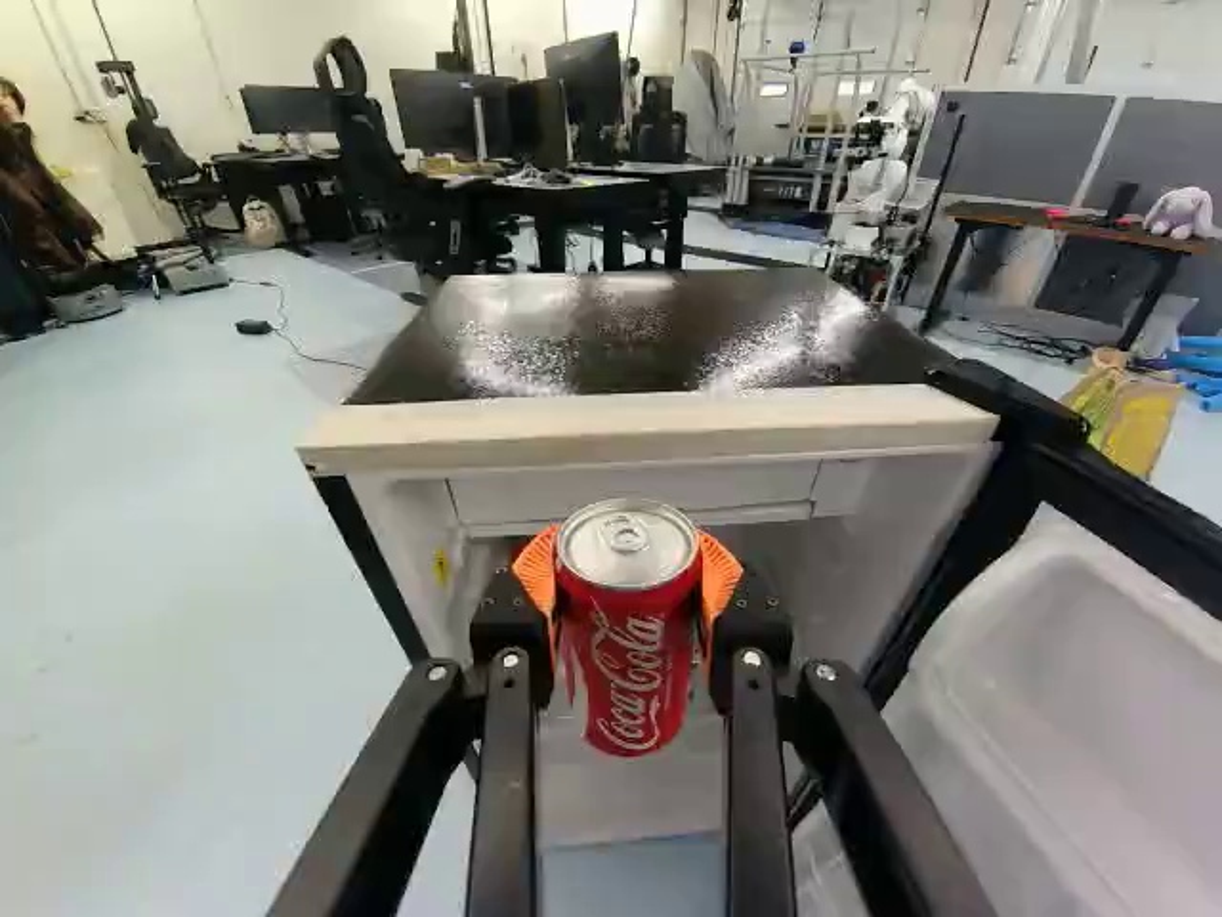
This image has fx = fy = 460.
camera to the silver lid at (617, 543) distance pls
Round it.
about 7 inches
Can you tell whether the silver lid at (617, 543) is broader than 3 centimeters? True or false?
true
